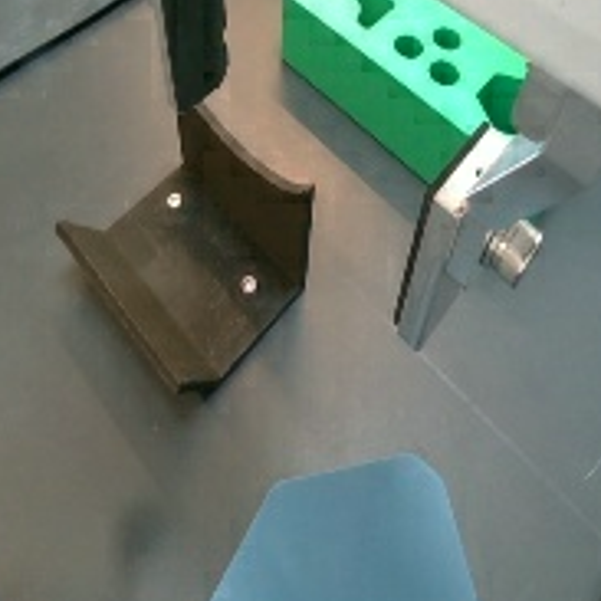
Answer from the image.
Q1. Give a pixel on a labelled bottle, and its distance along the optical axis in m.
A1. I don't see a labelled bottle.

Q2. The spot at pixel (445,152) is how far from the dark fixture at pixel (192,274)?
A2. 0.186 meters.

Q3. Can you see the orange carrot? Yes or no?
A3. No.

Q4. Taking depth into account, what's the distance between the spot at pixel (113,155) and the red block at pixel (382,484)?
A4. I'd need a view that shows the red block, and this one doesn't.

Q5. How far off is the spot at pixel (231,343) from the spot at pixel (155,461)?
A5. 0.068 meters.

